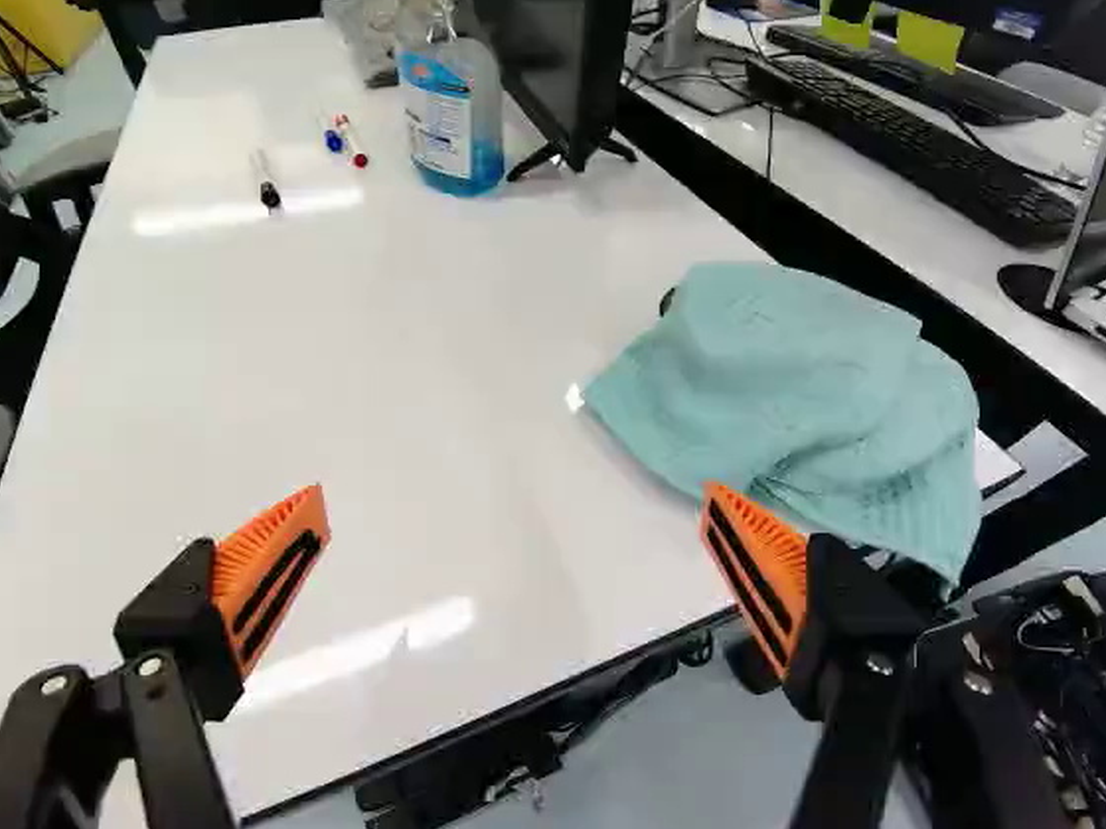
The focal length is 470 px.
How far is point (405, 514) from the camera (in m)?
0.27
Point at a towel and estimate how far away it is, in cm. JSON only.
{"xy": [781, 385], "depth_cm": 27.1}
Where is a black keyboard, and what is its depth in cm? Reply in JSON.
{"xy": [966, 93], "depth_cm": 64.3}
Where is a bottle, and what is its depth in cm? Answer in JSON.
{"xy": [447, 70], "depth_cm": 41.7}
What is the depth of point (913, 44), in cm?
51.1
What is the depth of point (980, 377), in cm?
37.2
